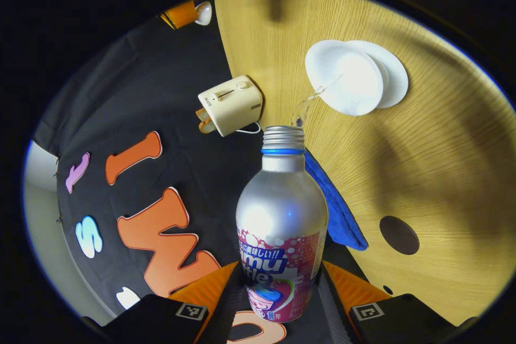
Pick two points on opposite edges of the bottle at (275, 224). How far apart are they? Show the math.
Real size ~ 5.3 cm
Endpoints: (236, 224), (326, 224)
Size in the image = 326 - 236 = 90 px
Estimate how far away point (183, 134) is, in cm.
48.8
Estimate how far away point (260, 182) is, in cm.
9.7
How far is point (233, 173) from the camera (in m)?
0.542
